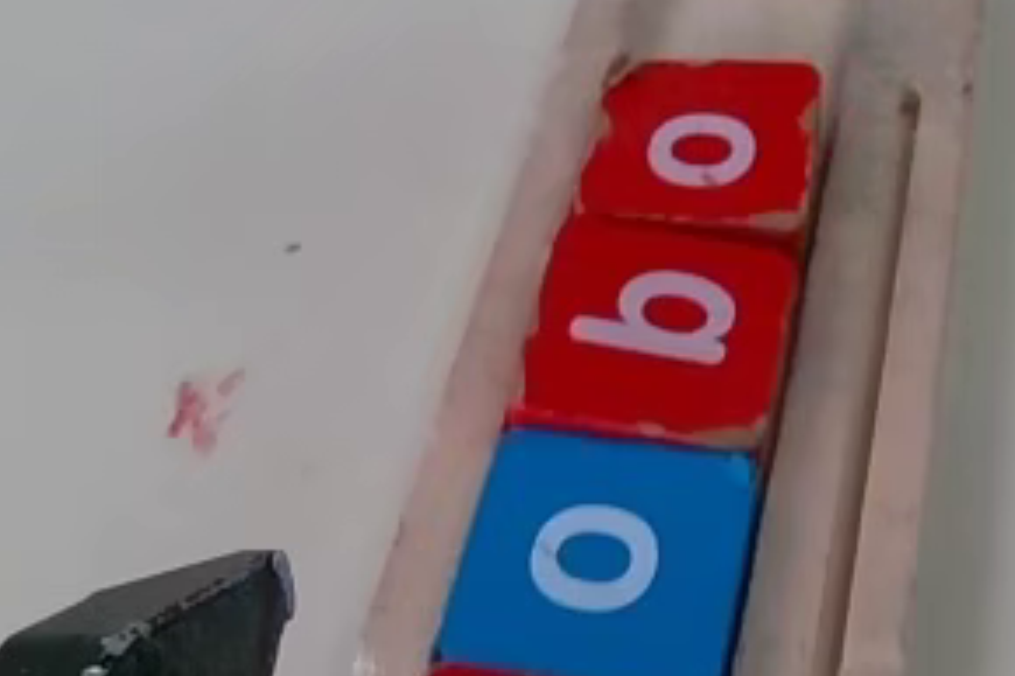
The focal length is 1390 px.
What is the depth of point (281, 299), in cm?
18.0
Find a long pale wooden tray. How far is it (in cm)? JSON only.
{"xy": [887, 530], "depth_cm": 15.9}
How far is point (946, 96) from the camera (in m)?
0.194
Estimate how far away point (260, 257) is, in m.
0.184
